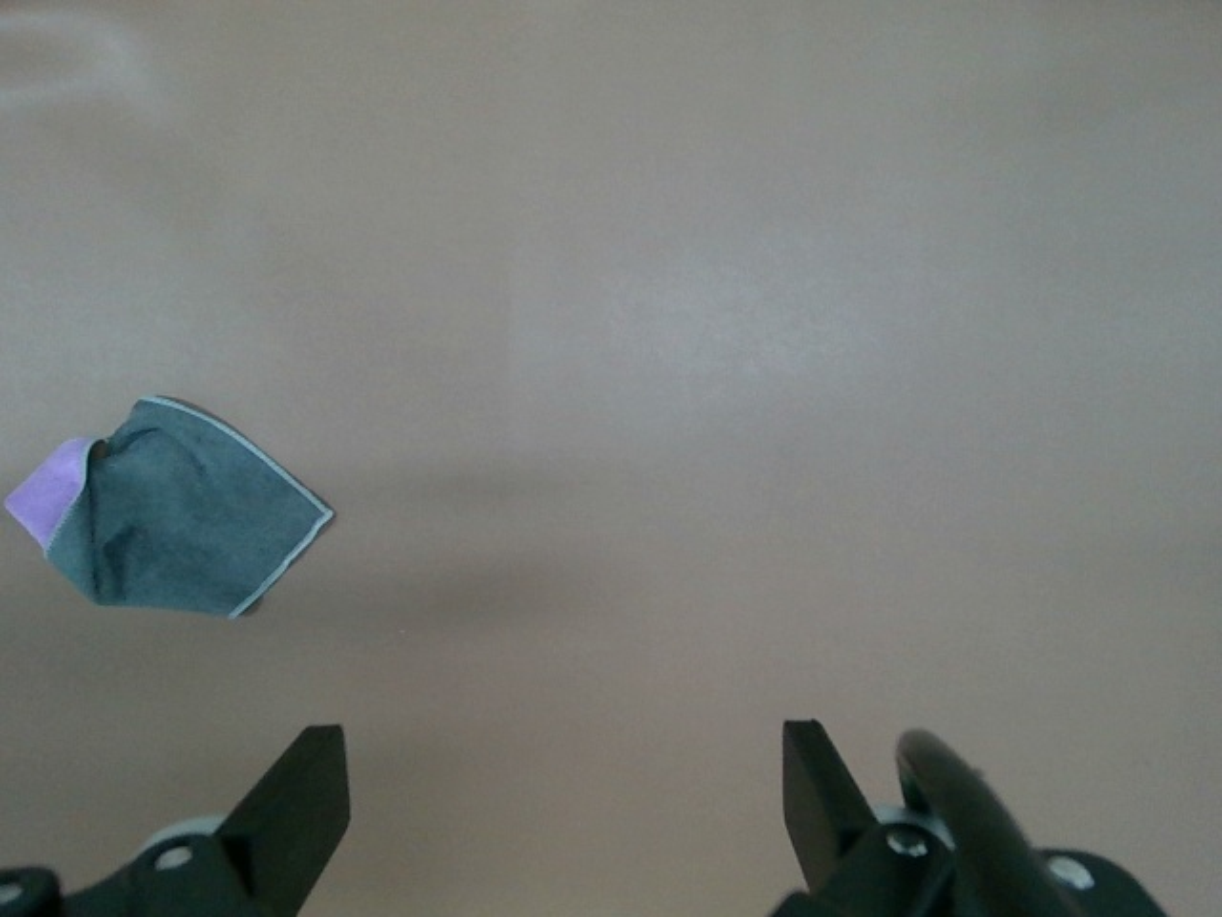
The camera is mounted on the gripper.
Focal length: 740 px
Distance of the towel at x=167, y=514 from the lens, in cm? around 60.7 cm
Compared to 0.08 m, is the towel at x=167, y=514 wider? yes
